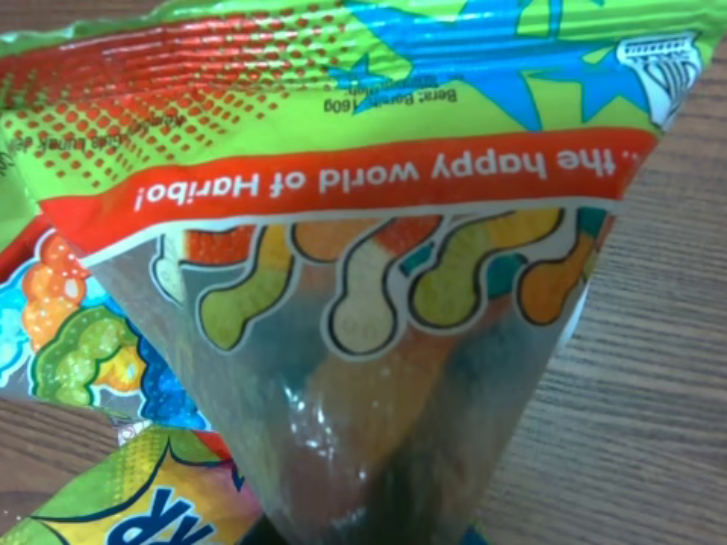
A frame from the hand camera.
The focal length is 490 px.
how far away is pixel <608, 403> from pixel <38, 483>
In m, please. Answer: 0.229 metres
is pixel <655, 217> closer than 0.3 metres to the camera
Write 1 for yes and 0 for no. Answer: 1
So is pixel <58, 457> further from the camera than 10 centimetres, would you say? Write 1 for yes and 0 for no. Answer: 1
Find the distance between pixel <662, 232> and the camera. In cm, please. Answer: 18.2 centimetres
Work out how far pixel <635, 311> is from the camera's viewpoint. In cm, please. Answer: 17.9 centimetres
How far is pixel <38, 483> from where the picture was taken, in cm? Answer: 20.3 centimetres
